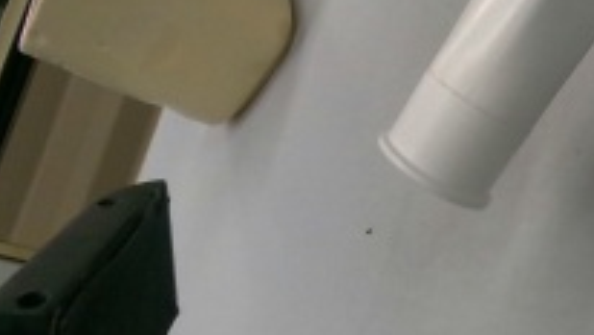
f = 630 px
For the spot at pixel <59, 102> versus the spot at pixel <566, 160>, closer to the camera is the spot at pixel <566, 160>.
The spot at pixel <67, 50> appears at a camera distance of 29 centimeters.
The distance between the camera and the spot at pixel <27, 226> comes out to 141 centimeters.
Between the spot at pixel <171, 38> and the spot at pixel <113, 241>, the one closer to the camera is the spot at pixel <113, 241>.
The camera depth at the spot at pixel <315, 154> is 26 centimeters.
